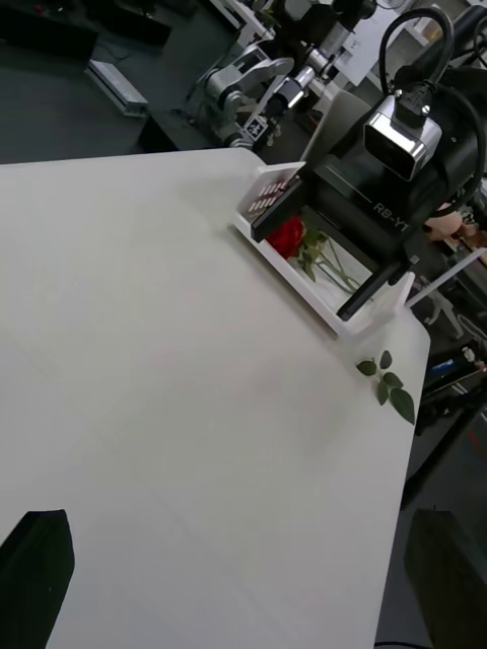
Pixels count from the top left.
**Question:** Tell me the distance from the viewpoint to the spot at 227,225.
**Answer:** approx. 78.1 centimeters

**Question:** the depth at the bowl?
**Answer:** no bowl visible

